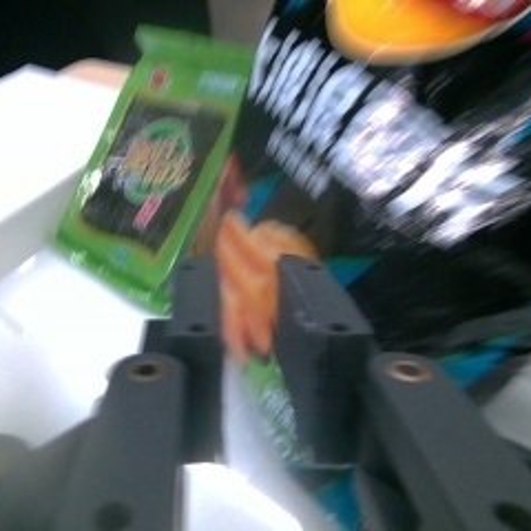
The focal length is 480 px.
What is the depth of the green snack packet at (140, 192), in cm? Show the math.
True size ≈ 15.4 cm
Edge pixels: (108, 279), (198, 37)
Apparent size = √((198 − 108)² + (279 − 37)²) = 258 px
Distance from the camera = focal length × true size / apparent size = 480 × 15.4 / 258 = 28.7 cm
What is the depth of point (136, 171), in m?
0.291
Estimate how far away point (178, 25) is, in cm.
137.2
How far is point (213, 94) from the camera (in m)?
0.270
